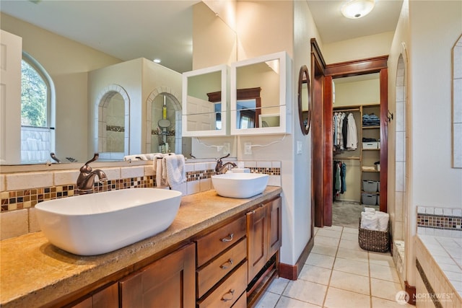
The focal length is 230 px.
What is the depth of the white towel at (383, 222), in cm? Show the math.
Edge pixels: (382, 211), (382, 231)
Physical size: about 22.6 cm
Size in pixels = 231 - 211 = 20 px
Distance from the camera = focal length * physical size / size in pixels = 230 * 22.6 / 20 = 259.9 cm
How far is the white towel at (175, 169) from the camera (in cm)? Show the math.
Edge pixels: (173, 153), (177, 185)
Physical size: about 19.1 cm
Size in pixels = sqrt((177 - 173)^2 + (185 - 153)^2) = 32 px
Distance from the camera = focal length * physical size / size in pixels = 230 * 19.1 / 32 = 137.3 cm
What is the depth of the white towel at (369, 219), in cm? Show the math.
Edge pixels: (369, 211), (369, 230)
Physical size: about 21.2 cm
Size in pixels = 230 - 211 = 19 px
Distance from the camera = focal length * physical size / size in pixels = 230 * 21.2 / 19 = 256.6 cm
